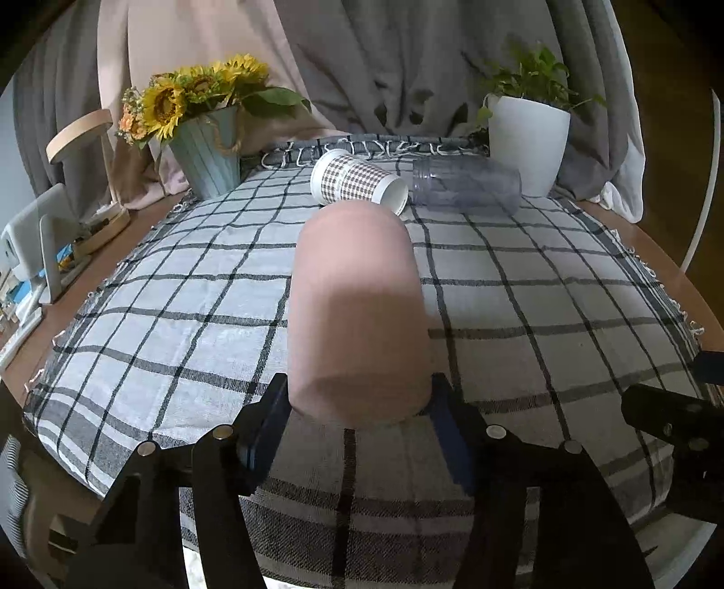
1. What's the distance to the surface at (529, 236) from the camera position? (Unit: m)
0.256 m
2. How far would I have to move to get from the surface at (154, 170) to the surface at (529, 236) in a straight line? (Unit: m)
0.841 m
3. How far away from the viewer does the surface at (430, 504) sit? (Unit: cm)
9.5 cm
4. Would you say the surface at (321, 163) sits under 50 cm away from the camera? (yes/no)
Yes
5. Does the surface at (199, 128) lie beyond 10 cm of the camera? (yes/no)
Yes
